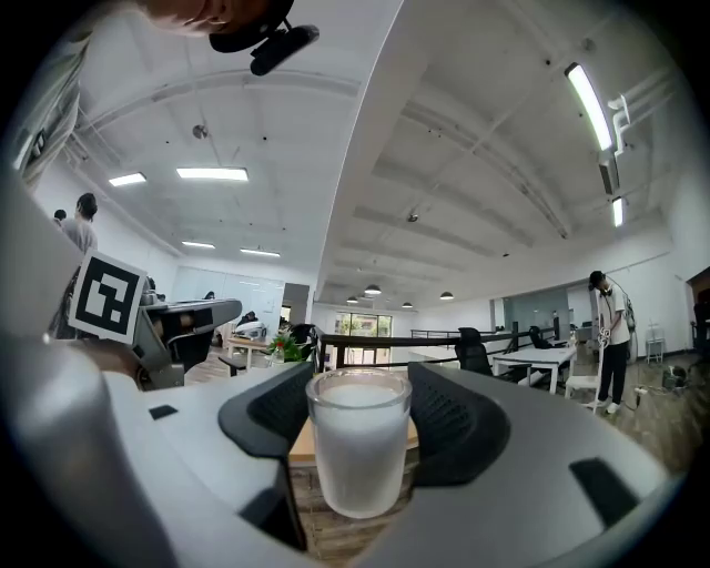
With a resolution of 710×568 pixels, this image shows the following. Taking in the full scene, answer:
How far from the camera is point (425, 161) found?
2337 millimetres

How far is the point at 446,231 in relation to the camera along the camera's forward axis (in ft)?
14.204

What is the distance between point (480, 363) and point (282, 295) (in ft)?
19.462

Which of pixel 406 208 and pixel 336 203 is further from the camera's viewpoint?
pixel 406 208

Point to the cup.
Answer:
(358, 444)

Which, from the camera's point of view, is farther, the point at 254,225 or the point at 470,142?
the point at 254,225

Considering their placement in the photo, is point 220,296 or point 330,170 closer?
point 330,170

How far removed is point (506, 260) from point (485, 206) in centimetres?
321.0

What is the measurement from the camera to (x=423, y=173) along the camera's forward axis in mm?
2595

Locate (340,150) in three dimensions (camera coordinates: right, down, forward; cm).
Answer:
(-31.0, -222.0, 236.4)

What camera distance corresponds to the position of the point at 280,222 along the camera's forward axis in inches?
178.78

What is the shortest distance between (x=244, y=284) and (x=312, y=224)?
3.412m

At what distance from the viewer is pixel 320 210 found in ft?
13.036

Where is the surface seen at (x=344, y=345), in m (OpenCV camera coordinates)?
(-0.118, 0.523, 1.345)

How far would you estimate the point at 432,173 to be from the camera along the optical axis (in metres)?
2.558

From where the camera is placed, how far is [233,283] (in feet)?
17.404

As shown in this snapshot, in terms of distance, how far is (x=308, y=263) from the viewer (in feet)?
20.462

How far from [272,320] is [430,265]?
6.392 meters
